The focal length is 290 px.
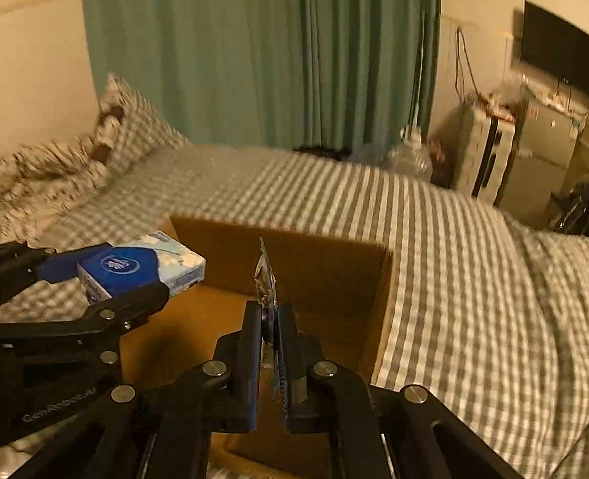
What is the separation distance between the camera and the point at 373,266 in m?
0.251

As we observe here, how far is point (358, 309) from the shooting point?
0.953ft

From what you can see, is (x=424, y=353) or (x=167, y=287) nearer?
(x=167, y=287)

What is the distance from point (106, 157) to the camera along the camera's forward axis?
0.441 metres

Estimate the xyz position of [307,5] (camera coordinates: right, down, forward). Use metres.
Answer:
(0.134, -1.578, 1.531)

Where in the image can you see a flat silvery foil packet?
(266,281)

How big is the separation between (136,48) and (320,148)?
165.2cm

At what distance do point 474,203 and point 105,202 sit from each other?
0.661 meters

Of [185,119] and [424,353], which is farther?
[185,119]

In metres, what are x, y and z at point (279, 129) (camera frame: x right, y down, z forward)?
(-0.088, -0.689, 1.766)

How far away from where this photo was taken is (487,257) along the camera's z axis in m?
0.363

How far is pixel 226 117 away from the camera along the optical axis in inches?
49.04

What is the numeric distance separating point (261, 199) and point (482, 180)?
1.498m

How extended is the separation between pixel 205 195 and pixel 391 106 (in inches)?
71.85

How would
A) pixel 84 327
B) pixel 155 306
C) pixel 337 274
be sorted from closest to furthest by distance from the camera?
pixel 84 327
pixel 155 306
pixel 337 274

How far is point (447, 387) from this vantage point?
0.782 ft

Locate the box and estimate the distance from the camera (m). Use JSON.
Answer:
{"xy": [315, 258], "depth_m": 0.261}

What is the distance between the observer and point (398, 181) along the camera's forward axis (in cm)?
50.3

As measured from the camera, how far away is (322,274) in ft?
0.891
